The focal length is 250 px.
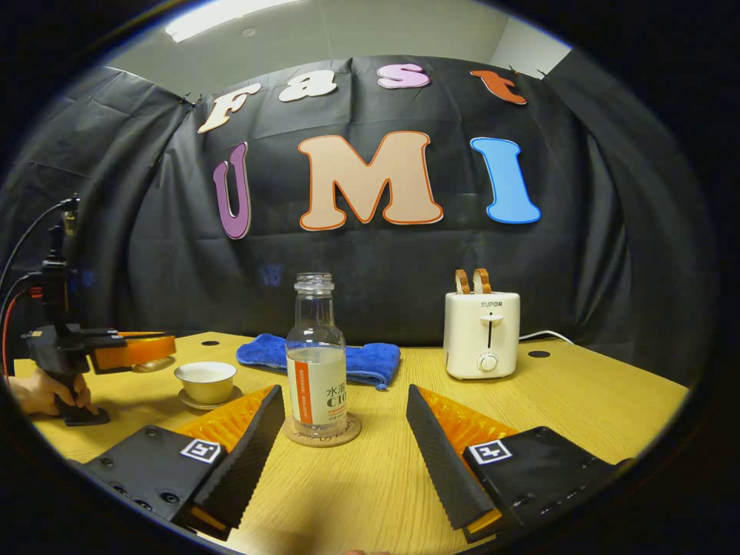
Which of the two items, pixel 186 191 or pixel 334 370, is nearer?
pixel 334 370

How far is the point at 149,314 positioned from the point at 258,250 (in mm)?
524

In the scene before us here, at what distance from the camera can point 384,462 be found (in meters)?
0.183

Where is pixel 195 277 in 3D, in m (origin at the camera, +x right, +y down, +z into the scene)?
(-0.618, -0.006, 0.722)

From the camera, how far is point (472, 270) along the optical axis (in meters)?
0.583

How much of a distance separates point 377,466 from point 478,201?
2.118 feet

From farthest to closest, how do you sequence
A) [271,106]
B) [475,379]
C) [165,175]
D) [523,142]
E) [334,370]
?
[165,175]
[271,106]
[523,142]
[475,379]
[334,370]

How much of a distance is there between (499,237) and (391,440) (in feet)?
1.834

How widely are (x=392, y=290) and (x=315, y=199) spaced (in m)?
0.344

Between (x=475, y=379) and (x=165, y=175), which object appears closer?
(x=475, y=379)

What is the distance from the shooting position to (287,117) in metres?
0.646

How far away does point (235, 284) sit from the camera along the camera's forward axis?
692 mm

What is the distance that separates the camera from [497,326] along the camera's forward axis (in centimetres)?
36.2

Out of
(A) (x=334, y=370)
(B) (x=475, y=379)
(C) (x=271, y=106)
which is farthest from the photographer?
(C) (x=271, y=106)

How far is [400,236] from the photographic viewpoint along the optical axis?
1.988ft

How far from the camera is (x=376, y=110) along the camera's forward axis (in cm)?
60.6

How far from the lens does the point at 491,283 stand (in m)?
0.574

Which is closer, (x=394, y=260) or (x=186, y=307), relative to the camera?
(x=394, y=260)

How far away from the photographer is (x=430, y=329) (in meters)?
0.616

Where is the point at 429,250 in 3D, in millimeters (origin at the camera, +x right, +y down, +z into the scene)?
(149, -75, 597)

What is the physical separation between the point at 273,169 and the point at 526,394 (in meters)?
0.868

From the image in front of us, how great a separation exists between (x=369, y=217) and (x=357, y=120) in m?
0.372

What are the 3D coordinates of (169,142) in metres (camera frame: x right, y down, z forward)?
(-0.986, -0.797, 0.753)
